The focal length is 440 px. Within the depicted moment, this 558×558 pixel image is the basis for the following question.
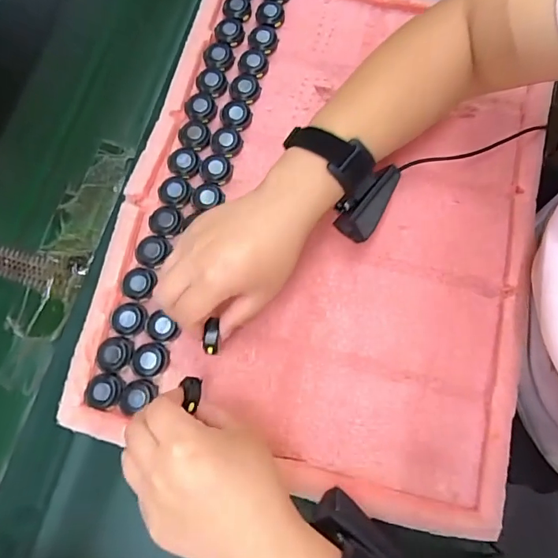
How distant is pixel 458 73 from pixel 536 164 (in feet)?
0.44

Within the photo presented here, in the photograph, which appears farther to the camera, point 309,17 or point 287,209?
point 309,17

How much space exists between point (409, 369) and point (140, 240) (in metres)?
0.27

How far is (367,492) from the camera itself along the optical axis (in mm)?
374

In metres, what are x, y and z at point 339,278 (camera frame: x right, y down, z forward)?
(0.056, -0.001, 0.404)

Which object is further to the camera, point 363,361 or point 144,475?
point 363,361

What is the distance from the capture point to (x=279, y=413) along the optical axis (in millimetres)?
389

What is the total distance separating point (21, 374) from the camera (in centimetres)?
43.1

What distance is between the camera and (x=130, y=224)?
1.381 ft

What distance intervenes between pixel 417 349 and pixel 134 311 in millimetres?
255

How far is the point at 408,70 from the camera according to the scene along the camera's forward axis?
32.4cm

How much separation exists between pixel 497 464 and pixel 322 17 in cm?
46.6

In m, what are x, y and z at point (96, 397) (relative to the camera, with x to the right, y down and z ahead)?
(-0.153, 0.098, 0.392)

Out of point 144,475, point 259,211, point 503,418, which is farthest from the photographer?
point 503,418

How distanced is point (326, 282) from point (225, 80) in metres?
0.23

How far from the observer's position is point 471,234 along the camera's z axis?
405 millimetres

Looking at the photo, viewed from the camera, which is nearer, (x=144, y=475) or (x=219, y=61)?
(x=144, y=475)

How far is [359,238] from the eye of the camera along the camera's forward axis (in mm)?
363

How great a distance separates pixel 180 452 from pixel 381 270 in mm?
227

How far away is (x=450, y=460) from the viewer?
0.38 m

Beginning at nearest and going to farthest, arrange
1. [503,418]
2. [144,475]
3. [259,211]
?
[144,475] → [259,211] → [503,418]

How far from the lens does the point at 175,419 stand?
29.4cm

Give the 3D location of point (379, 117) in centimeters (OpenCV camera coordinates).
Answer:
(7.7, -12.4, 32.1)
